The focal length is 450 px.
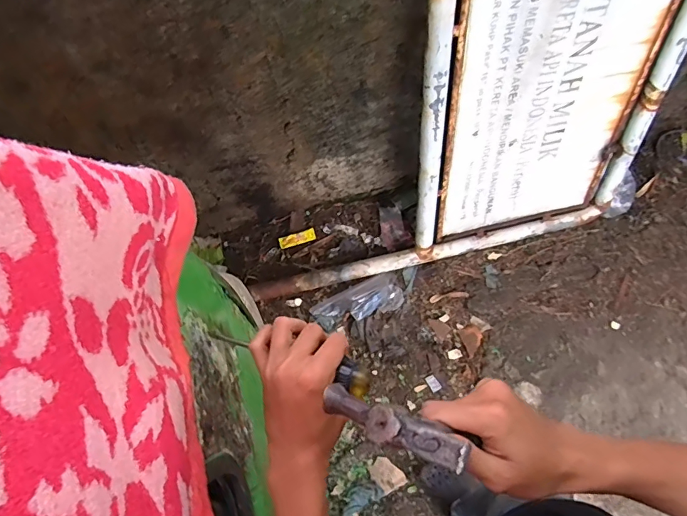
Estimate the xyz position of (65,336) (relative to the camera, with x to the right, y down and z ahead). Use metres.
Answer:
(-0.159, 0.045, 0.255)

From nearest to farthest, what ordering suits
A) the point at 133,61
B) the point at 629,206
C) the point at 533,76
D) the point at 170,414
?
the point at 170,414, the point at 133,61, the point at 533,76, the point at 629,206

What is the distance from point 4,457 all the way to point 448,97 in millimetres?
1033

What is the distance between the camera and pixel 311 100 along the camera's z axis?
112.8cm

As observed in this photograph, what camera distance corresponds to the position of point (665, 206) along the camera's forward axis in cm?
151.8

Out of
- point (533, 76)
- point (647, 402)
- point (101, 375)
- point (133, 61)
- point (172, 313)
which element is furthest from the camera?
point (647, 402)

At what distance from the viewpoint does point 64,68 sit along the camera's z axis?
89.2 centimetres

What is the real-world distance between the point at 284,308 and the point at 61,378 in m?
1.200

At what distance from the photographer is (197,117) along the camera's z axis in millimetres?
1091

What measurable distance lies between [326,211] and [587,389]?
38.22 inches

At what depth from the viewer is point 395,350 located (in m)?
1.416

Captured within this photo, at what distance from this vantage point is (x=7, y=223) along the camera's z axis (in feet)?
0.750

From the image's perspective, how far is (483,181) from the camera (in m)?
1.303

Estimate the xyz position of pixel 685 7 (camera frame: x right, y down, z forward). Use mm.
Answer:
(767, -560, 1002)

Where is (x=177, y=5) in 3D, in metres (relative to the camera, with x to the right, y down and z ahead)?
(-0.317, -0.481, 0.853)

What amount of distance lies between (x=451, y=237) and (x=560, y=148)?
1.315ft

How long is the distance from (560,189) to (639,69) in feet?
1.288

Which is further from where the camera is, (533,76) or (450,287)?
(450,287)

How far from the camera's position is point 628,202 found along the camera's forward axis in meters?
1.525

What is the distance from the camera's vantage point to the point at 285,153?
127.9 cm

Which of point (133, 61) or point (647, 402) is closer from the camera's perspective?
point (133, 61)

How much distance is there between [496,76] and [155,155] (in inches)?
33.97

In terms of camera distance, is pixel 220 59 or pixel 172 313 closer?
pixel 172 313
